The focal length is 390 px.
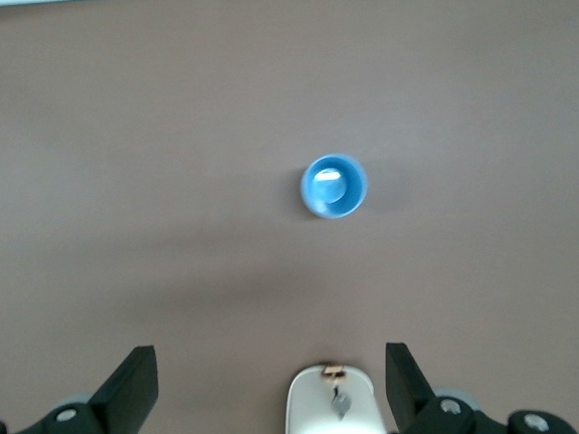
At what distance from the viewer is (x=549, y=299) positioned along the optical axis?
61.9 centimetres

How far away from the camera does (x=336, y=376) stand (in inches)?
23.76

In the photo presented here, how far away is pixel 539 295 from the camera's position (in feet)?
2.032

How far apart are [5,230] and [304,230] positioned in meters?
0.489

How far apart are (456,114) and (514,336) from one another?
1.221 ft

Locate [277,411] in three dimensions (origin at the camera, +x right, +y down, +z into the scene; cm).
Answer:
(-1.9, 32.5, 65.4)

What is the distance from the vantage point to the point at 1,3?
610 millimetres

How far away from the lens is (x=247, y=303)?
0.639m

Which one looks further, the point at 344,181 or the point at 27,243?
the point at 27,243

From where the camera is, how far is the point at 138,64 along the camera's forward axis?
0.611m

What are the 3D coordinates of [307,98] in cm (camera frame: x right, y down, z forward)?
(2.8, -18.5, 60.6)

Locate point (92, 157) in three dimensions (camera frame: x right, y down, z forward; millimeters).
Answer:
(-316, -96, 626)

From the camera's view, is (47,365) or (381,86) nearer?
(381,86)

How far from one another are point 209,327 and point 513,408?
520mm

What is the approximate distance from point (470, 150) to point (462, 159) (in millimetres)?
19

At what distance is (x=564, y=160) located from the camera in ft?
1.963

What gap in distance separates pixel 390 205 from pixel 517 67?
0.290 metres

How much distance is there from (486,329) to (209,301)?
1.487ft

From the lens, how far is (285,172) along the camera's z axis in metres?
0.618

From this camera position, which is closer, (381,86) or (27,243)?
(381,86)

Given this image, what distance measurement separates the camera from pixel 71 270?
644mm
